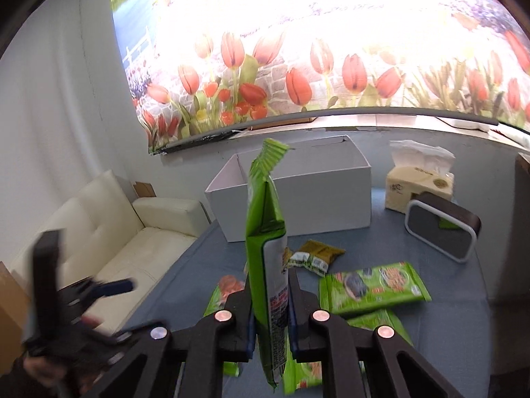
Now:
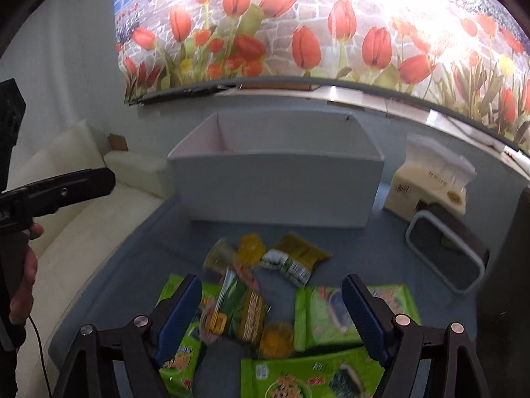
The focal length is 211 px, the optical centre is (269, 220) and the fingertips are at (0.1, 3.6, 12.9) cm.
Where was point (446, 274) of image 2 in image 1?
[445, 249]
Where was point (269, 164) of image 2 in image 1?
[284, 186]
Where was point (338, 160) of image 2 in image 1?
[334, 174]
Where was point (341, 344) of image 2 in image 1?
[359, 311]
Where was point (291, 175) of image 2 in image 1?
[301, 192]
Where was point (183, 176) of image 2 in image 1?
[218, 205]
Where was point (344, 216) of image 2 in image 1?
[351, 219]
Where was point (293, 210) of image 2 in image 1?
[309, 220]
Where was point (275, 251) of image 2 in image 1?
[299, 252]
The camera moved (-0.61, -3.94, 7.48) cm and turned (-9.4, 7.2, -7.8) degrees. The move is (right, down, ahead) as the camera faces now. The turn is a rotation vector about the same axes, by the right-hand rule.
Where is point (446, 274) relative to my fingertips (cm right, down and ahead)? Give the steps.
Match in image 1: (445, 249)
Lens distortion: too large to triangulate
Estimated depth ≈ 21.2 cm
Right of the camera ≈ 24.8 cm
Down from the camera ≈ 7.6 cm
Offset = (right, down, depth) − fingertips = (24.8, 7.6, 21.2) − (0.1, 3.6, 12.9) = (24.7, 4.0, 8.3) cm
Between the fingers? no
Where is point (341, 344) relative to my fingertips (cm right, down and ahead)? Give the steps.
Match in image 1: (359, 311)
Lens distortion: too large to triangulate
Estimated depth ≈ 17.5 cm
Right of the camera ≈ 7.1 cm
Down from the camera ≈ 12.2 cm
Offset = (right, down, depth) − fingertips = (7.1, 12.2, 17.5) − (0.1, 3.6, 12.9) = (7.0, 8.6, 4.6) cm
Between the fingers? no
